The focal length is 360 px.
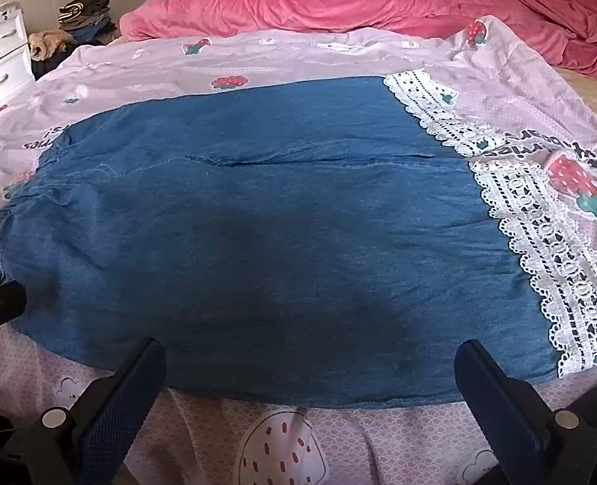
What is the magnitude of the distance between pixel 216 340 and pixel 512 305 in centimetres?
16.7

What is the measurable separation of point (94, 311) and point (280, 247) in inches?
4.88

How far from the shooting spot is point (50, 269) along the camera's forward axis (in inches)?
8.11

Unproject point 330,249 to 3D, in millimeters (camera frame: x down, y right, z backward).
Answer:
(4, 20, -216)

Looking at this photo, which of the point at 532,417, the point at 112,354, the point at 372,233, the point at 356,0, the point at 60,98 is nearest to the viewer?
the point at 532,417

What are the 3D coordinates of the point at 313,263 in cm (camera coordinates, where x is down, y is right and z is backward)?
(1.2, 0.9, -20.9)

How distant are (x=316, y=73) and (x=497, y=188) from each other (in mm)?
349

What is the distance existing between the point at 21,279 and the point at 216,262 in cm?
15.0

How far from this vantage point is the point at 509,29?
478 mm

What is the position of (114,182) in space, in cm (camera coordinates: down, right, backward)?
(-5.1, -15.7, -27.3)

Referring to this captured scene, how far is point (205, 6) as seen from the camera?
2.430ft

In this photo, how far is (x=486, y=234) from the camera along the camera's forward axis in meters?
0.226

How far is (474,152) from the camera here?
0.321m

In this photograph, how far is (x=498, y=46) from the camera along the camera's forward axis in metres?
0.489

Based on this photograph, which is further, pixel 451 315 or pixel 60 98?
pixel 60 98

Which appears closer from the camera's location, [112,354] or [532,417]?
[532,417]

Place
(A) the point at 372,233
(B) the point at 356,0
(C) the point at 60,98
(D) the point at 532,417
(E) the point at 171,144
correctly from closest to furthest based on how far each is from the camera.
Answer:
(D) the point at 532,417 < (A) the point at 372,233 < (E) the point at 171,144 < (C) the point at 60,98 < (B) the point at 356,0

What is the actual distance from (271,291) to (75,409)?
13.7 centimetres

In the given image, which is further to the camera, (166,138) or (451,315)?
(166,138)

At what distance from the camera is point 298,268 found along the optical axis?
20.8cm

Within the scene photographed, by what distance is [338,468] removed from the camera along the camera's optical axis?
15.5 centimetres

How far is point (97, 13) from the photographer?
1.710m

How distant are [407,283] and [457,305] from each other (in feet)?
0.104
